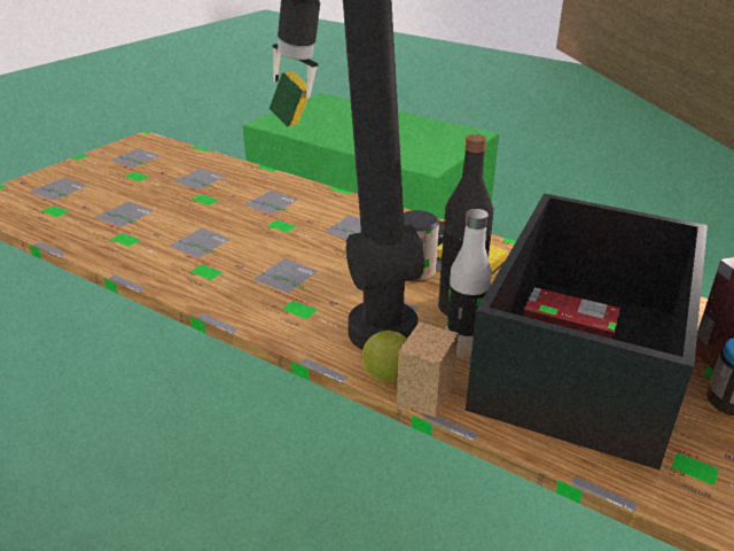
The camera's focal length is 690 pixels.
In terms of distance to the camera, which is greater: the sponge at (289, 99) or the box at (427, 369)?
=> the sponge
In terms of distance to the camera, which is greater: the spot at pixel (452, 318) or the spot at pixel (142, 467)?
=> the spot at pixel (142, 467)
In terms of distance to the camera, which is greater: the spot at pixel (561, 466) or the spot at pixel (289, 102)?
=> the spot at pixel (289, 102)
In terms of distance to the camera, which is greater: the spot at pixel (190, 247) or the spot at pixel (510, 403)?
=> the spot at pixel (190, 247)
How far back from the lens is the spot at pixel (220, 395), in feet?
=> about 7.0 feet
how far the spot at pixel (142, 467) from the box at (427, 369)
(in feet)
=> about 4.2 feet
